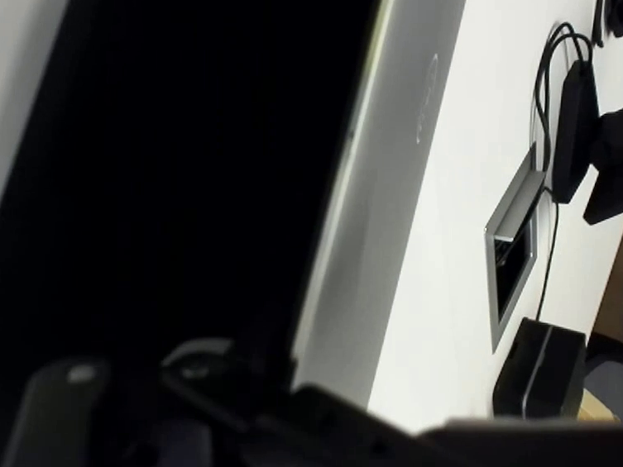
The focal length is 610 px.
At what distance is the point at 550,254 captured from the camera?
2.599 ft

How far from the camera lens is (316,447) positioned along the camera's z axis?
88 millimetres

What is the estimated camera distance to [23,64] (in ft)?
0.566

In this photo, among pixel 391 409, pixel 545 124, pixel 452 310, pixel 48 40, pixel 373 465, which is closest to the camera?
pixel 373 465

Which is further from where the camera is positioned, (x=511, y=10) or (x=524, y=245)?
(x=524, y=245)

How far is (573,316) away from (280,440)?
1.069m

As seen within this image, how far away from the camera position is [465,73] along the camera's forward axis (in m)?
0.443

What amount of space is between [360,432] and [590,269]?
116.6 centimetres

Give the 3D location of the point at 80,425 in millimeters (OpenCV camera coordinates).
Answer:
(-35, 29, 95)

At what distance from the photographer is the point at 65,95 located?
0.179m

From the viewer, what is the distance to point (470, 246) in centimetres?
52.1

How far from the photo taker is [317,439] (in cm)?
8.8

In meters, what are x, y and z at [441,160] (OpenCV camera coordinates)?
(0.095, -0.053, 0.435)

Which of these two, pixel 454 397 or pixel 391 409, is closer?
pixel 391 409

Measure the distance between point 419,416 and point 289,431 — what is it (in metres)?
0.418

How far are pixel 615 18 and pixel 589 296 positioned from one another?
55.0 cm

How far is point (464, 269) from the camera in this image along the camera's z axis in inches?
20.39
